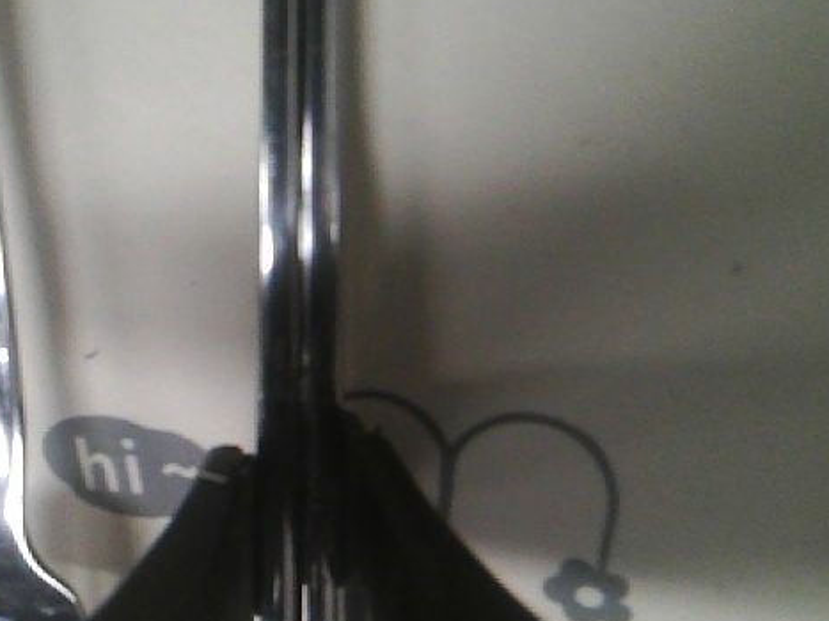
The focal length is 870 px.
[request] Where does the steel chopsticks at (297, 133) sit laterally compared with the fingertips (centimeters)?
[reply] 0.2 to the left
[request] please estimate depth for the steel chopsticks at (297, 133)
Answer in centimeters. Number only.
[reply] 11.6
[request] In the picture from the camera on the wrist, what's the up/down difference between the steel chopsticks at (297, 133) and the gripper's direction line (centimeters)?
[reply] 4.7 up
